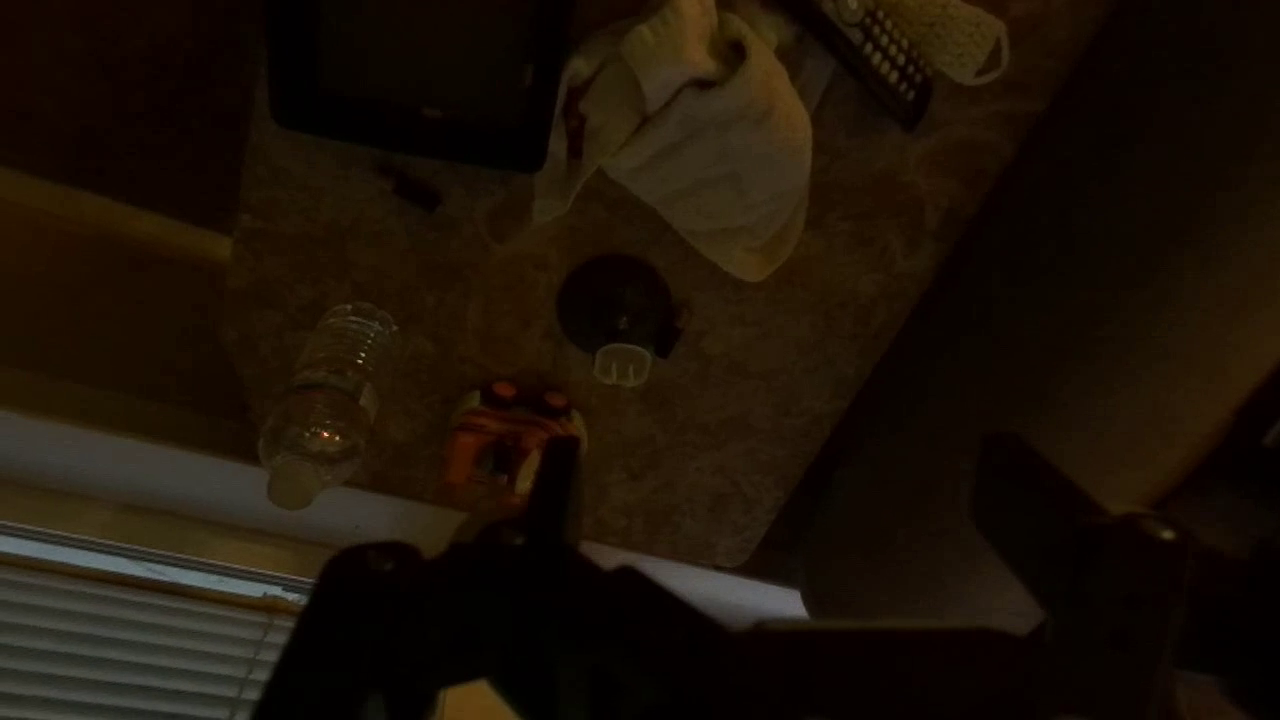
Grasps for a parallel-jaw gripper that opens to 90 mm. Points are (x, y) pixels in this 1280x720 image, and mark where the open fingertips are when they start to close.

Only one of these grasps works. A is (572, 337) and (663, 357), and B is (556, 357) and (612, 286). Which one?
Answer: A

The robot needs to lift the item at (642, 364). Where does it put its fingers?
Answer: [[578, 349], [658, 339]]

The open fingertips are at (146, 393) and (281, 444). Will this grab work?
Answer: No

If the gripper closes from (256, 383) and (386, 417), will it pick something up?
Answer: No

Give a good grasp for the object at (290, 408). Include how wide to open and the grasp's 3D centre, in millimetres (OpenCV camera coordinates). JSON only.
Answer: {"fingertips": [[241, 435], [365, 483]], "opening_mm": 78, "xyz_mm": [-211, 61, 459]}

